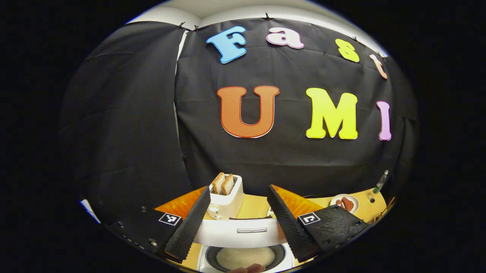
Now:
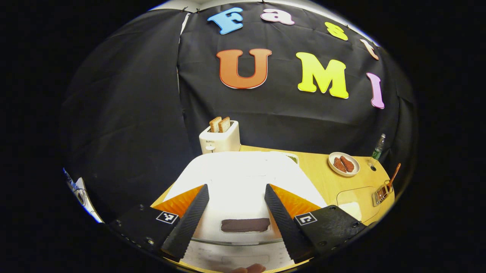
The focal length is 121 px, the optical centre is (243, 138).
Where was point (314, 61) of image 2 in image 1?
[326, 99]
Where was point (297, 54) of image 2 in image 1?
[308, 91]
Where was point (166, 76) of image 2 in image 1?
[163, 117]
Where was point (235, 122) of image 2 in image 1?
[238, 178]
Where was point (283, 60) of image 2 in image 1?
[291, 100]
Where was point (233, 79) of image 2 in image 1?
[236, 126]
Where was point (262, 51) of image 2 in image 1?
[269, 89]
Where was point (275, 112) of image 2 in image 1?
[280, 162]
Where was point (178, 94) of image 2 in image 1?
[177, 137]
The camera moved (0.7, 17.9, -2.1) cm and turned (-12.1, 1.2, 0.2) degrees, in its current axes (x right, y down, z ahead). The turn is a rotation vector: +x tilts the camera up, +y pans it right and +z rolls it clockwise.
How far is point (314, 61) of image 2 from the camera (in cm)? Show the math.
Match in image 1: (326, 99)
Lens distortion: too large to triangulate
Depth by eye ≈ 46.9 cm
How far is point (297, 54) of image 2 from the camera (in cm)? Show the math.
Match in image 1: (308, 91)
Lens distortion: too large to triangulate
Depth by eye ≈ 47.6 cm
